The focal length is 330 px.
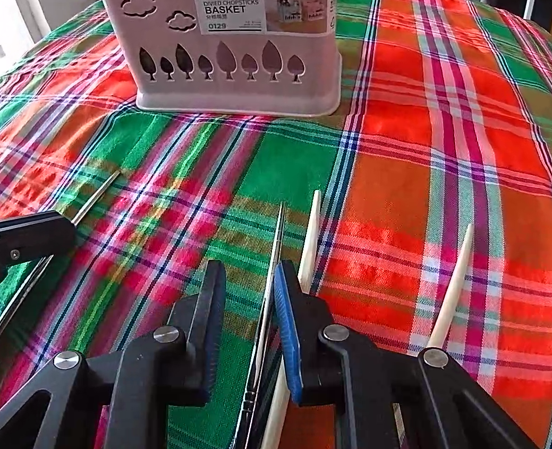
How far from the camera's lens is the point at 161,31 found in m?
0.161

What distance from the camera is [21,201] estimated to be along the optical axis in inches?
6.69

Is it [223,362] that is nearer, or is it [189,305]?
[189,305]

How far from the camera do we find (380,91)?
0.202m

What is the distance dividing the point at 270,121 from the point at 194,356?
14.9 cm

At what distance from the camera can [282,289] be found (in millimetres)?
105

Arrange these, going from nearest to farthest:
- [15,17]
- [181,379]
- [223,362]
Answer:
1. [181,379]
2. [223,362]
3. [15,17]

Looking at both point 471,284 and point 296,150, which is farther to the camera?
point 296,150

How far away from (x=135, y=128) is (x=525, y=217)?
0.244 metres

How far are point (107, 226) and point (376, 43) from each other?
0.254 metres

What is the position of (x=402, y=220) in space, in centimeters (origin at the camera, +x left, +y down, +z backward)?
(-6.0, -0.1, -14.6)

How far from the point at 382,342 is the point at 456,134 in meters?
0.134

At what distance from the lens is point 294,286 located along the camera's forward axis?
4.14 inches

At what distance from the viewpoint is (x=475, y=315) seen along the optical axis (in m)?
0.118

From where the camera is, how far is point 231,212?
157 mm

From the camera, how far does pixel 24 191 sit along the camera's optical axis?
0.572ft

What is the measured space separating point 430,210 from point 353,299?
0.197ft

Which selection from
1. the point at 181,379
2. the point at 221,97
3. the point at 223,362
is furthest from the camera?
the point at 221,97

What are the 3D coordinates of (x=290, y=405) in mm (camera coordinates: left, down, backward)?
(-6, 67, -107)

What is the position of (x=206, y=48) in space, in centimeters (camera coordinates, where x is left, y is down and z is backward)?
(4.0, -10.2, -16.8)

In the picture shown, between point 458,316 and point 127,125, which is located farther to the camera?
point 127,125

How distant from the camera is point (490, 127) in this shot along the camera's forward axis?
17.7 centimetres

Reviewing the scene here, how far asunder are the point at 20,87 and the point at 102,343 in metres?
0.328
